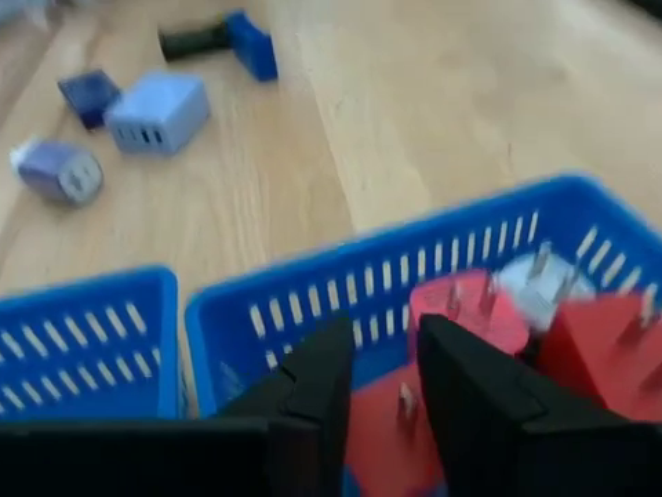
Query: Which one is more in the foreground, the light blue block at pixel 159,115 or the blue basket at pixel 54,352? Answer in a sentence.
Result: The blue basket is closer.
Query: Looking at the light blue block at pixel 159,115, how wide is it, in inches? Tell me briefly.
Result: Looks like 2.0 inches.
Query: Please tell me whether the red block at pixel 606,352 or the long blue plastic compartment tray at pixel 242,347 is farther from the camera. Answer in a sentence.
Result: The farther one is the long blue plastic compartment tray.
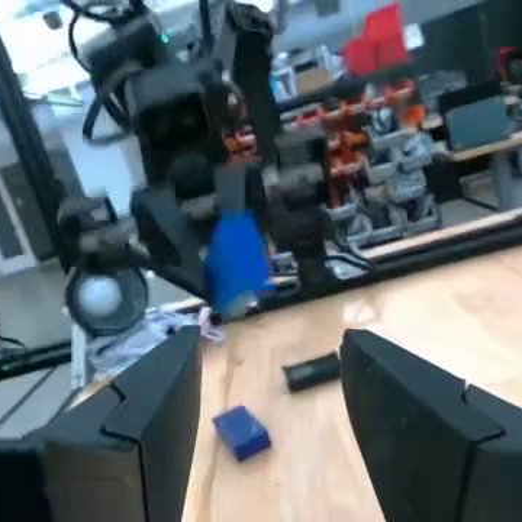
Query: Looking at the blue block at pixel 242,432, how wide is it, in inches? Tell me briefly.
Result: Looks like 1.4 inches.
